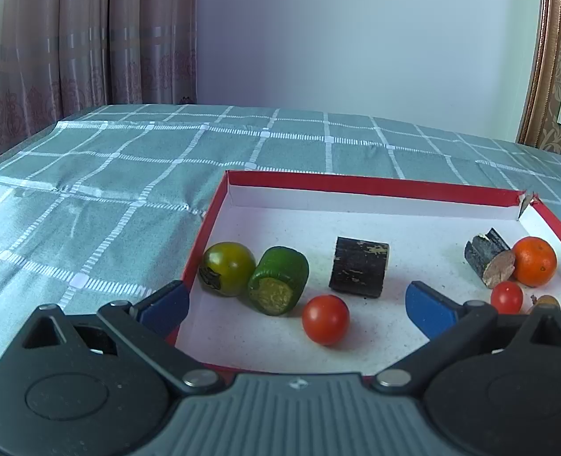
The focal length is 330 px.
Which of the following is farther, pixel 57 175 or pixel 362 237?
pixel 57 175

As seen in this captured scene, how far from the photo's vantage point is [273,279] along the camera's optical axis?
0.183 metres

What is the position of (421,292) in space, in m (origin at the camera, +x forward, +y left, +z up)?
(0.118, -0.054, -0.026)

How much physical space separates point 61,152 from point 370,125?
1.672 feet

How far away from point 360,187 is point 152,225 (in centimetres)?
18.4

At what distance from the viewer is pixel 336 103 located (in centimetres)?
109.4

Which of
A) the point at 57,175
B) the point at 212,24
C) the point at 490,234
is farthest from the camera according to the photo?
the point at 212,24

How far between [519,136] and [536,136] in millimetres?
64

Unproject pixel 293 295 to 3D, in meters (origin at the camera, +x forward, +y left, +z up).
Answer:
(0.187, -0.007, -0.039)

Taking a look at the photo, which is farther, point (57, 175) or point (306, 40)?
point (306, 40)

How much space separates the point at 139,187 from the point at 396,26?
97.9cm

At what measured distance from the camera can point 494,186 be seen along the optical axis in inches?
14.87

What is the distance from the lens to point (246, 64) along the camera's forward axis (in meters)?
1.126

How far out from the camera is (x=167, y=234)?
25.5cm

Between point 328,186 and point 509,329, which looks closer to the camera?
point 509,329

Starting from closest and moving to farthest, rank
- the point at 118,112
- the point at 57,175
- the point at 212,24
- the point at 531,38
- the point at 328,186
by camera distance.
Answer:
the point at 328,186
the point at 57,175
the point at 118,112
the point at 531,38
the point at 212,24

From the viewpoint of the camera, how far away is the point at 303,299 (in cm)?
20.6

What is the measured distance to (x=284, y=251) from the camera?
0.645 feet

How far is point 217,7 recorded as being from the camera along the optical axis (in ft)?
3.400

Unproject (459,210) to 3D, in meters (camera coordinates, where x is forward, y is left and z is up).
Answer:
(0.293, -0.176, 0.016)

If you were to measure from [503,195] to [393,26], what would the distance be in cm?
87.1

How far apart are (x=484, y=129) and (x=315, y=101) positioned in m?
0.615

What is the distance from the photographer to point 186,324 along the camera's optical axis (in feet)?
0.600
